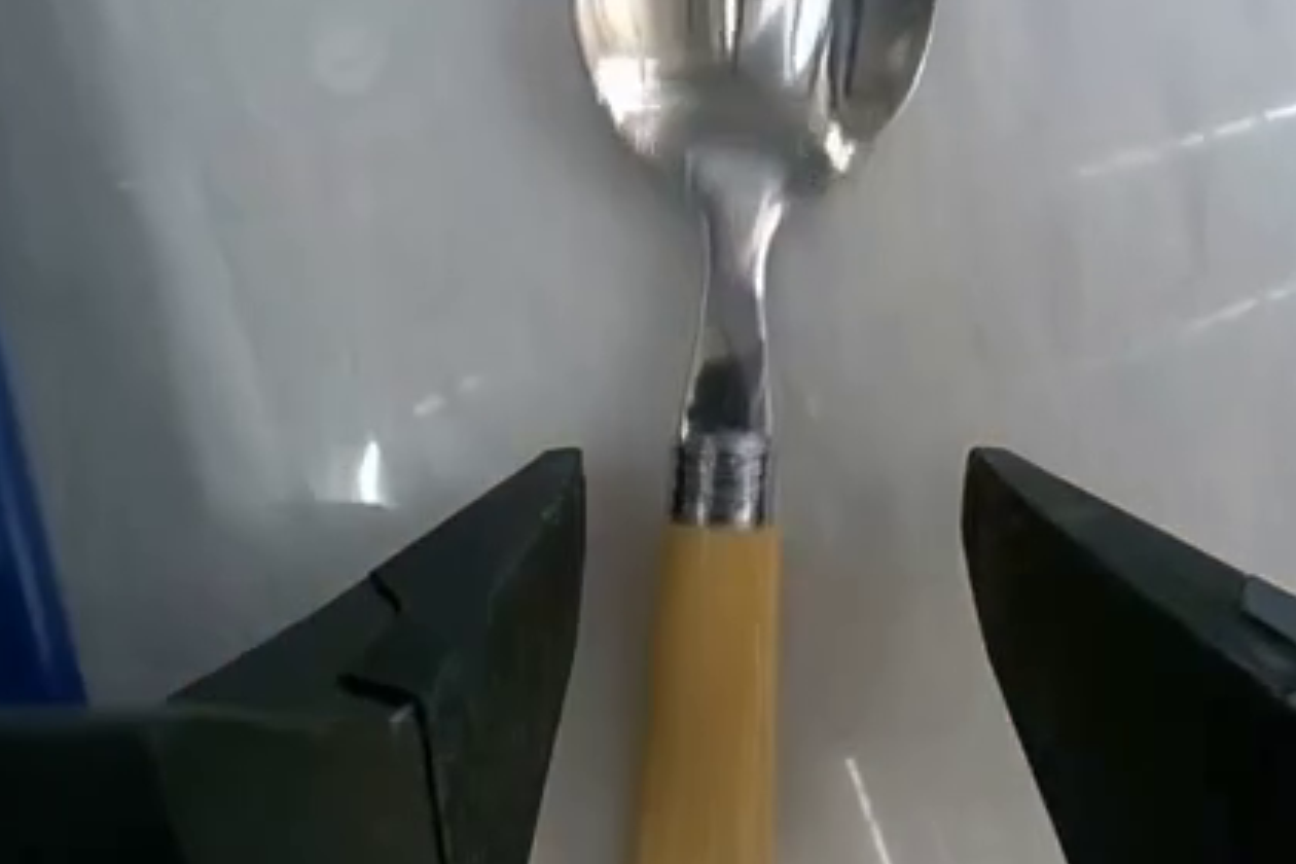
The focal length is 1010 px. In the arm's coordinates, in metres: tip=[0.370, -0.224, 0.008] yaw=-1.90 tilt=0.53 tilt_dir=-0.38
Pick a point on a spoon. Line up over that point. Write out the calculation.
Spoon: at (726, 248)
Spot straight below the gripper: (793, 505)
Offset right in the image ~ -0.008 m
Offset up in the image ~ 0.030 m
Image right, in the arm's axes = (cos(yaw), sin(yaw)) = (cos(-1.90), sin(-1.90)) = (-0.323, -0.946)
Image up, in the arm's axes = (-sin(yaw), cos(yaw)) = (0.946, -0.323)
Move = offset right * image right + offset up * image up = -0.008 * (-0.323, -0.946) + 0.030 * (0.946, -0.323) = (0.031, -0.002) m
Goal = tip + move = (0.370, -0.224) + (0.031, -0.002) = (0.401, -0.226) m
Distance to move = sqrt(0.031**2 + (-0.002)**2) = 0.031 m
Lined up before the move (within 0.02 m)? 0.031 >= 0.02, so no
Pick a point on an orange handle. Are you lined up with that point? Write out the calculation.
Orange handle: at (711, 711)
Spot straight below the gripper: (793, 505)
Offset right in the image ~ -0.009 m
Offset up in the image ~ -0.022 m
Image right, in the arm's axes = (cos(yaw), sin(yaw)) = (cos(-1.90), sin(-1.90)) = (-0.323, -0.946)
Image up, in the arm's axes = (-sin(yaw), cos(yaw)) = (0.946, -0.323)
Move = offset right * image right + offset up * image up = -0.009 * (-0.323, -0.946) + (-0.022) * (0.946, -0.323) = (-0.018, 0.016) m
Goal = tip + move = (0.370, -0.224) + (-0.018, 0.016) = (0.352, -0.208) m
Distance to move = sqrt((-0.018)**2 + 0.016**2) = 0.024 m
Lined up (within 0.02 m)? 0.024 >= 0.02, so no
